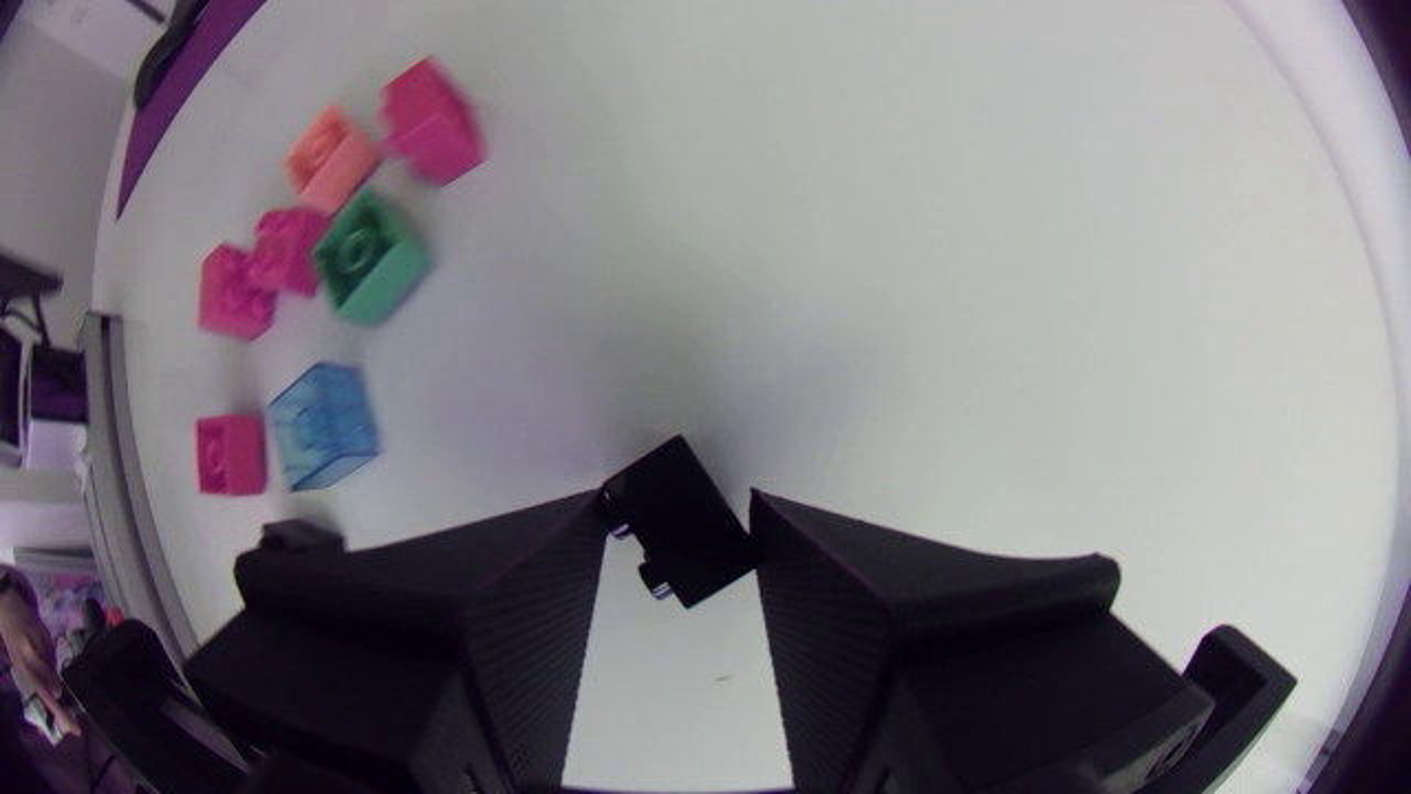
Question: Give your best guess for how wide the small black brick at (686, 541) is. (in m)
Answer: 0.019 meters or so.

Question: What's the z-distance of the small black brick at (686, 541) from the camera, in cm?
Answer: It's about 9.8 centimeters away.

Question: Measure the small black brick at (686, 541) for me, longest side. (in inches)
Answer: I'd guess 1.2 inches.

